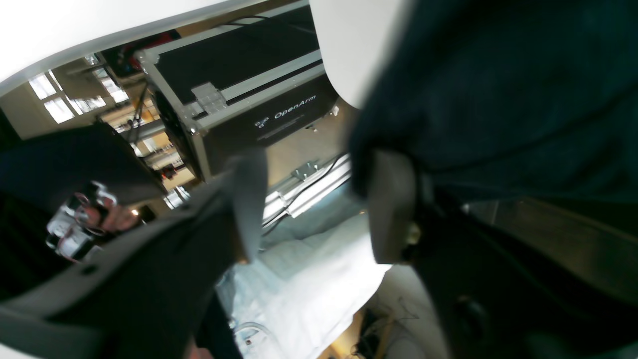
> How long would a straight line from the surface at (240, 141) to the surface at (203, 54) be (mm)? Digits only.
335
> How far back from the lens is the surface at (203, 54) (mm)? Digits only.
950
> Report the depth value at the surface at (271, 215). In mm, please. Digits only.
539
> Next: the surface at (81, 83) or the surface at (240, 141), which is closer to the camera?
surface at (240, 141)
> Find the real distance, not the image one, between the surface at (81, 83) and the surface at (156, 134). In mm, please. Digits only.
2891
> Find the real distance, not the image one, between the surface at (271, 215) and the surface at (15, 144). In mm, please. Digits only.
763
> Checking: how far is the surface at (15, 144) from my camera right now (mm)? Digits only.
709
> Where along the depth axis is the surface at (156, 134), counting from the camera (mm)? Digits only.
1133
